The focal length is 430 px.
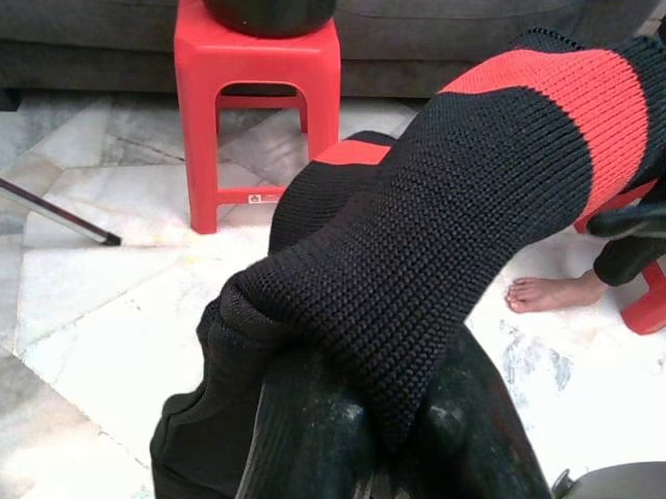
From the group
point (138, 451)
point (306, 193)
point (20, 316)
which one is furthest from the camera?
point (20, 316)

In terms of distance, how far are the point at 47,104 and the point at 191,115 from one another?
2.318 ft

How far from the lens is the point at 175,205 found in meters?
0.992

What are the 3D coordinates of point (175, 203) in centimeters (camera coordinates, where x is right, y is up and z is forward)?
(-38.1, 11.0, 99.4)

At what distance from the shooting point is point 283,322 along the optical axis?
0.211 feet

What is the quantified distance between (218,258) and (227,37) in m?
0.455

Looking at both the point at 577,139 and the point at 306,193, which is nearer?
the point at 577,139

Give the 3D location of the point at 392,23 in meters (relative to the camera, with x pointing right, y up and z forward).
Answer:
(0.123, 0.506, 0.940)

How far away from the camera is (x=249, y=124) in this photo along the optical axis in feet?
3.813

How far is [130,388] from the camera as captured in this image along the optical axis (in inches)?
29.95

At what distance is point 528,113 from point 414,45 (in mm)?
1058

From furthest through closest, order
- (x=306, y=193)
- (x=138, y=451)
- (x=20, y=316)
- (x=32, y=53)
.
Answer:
(x=32, y=53) → (x=20, y=316) → (x=138, y=451) → (x=306, y=193)

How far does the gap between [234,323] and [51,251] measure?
1.013m

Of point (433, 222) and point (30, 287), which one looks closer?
point (433, 222)

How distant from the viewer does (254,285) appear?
0.067 metres

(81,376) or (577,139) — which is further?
(81,376)

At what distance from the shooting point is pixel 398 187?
67mm

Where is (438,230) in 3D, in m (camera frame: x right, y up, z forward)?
(0.015, 0.003, 0.061)

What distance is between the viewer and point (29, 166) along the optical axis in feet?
3.320

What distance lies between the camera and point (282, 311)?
6.3 centimetres

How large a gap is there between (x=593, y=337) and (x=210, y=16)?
992 millimetres

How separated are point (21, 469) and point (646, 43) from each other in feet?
2.987

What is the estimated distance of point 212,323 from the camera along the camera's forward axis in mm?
79
